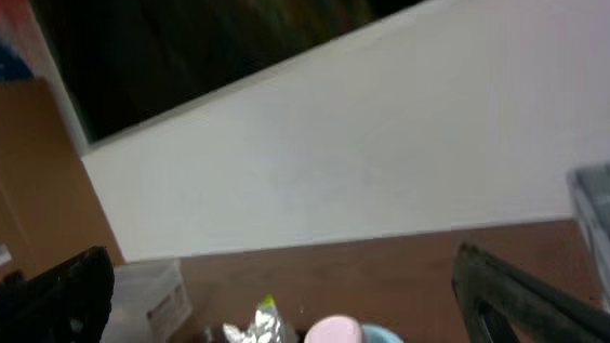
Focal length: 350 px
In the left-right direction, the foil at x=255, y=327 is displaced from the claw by 1.0 inches to the left.
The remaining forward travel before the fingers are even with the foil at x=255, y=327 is 9.0 inches.
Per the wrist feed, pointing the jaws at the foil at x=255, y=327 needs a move down.
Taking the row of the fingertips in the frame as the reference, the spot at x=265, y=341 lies below it.
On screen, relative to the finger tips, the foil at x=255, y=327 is lower.
